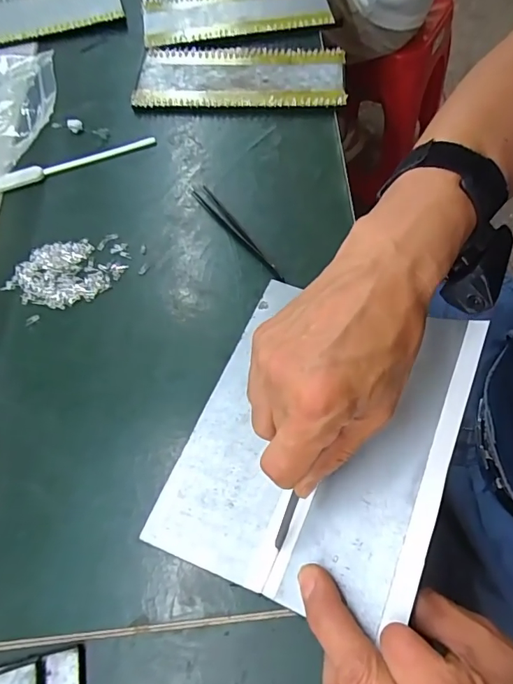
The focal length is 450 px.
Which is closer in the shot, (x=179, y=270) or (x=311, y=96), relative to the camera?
(x=179, y=270)

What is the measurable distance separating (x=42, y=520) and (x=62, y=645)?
2.81 inches

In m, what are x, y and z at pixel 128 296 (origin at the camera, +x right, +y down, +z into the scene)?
(-0.094, -0.033, 0.361)

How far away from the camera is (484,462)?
0.395 m

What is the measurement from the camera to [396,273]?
227 millimetres

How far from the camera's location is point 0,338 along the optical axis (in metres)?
0.356

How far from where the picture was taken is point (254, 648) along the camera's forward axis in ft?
0.804

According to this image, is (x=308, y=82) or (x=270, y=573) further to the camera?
(x=308, y=82)

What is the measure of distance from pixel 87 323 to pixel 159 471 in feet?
0.423

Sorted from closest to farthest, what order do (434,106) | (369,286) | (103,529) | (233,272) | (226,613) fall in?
1. (369,286)
2. (226,613)
3. (103,529)
4. (233,272)
5. (434,106)

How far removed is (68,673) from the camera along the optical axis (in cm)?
24.6

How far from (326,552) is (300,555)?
0.64 inches

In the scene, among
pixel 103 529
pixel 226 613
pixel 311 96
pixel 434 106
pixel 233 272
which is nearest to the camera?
pixel 226 613

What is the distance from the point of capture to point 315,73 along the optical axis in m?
0.445

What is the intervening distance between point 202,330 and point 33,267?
0.145 meters

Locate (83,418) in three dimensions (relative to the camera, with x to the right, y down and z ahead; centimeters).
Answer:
(-11.3, 5.3, 31.8)

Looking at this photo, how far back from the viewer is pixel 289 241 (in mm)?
368

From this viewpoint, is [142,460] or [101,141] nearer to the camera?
[142,460]

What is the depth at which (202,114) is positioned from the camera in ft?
1.454

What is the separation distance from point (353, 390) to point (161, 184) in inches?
11.14

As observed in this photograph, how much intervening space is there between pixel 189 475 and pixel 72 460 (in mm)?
79

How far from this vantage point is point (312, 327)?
0.225m

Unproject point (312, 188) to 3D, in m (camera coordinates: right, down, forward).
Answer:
(0.052, -0.132, 0.393)
